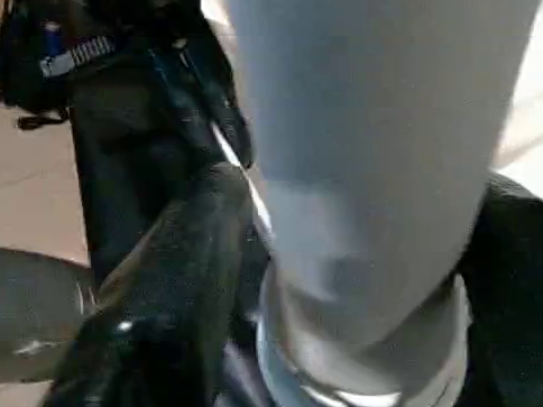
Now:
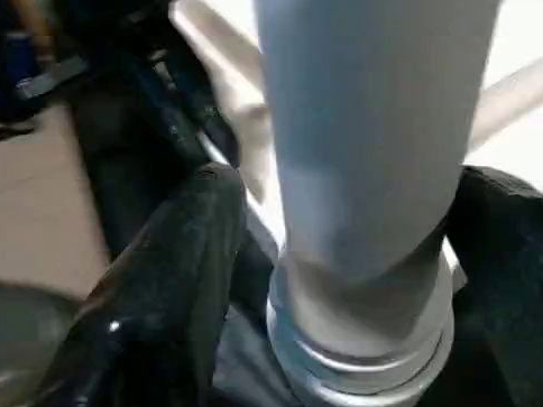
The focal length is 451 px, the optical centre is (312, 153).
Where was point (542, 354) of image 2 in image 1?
on the gripper
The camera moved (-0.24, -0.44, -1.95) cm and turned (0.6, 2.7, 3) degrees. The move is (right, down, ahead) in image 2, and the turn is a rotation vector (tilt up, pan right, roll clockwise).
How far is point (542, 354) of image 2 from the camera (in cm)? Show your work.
Match in image 1: it moves with the camera, so can't triangulate
Estimated depth: about 6.8 cm
